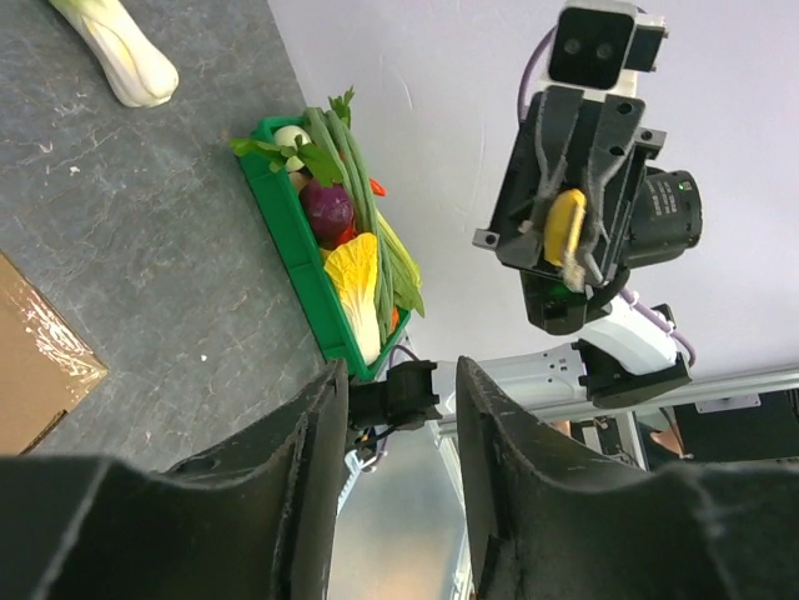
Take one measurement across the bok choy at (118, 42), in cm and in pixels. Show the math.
True span ≈ 4.6 cm
Edges: (97, 58), (139, 28)
Span in pixels = √((139 − 97)² + (58 − 28)²) = 52 px
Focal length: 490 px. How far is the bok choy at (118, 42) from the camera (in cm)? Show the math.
Distance from the camera = focal length × true span ÷ span in pixels = 490 × 4.6 ÷ 52 = 43.3 cm
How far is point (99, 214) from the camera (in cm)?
42.2
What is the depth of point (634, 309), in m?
0.47
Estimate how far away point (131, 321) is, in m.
0.43
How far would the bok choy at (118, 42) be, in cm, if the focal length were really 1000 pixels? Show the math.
Distance from the camera = focal length × true span ÷ span in pixels = 1000 × 4.6 ÷ 52 = 88.5 cm
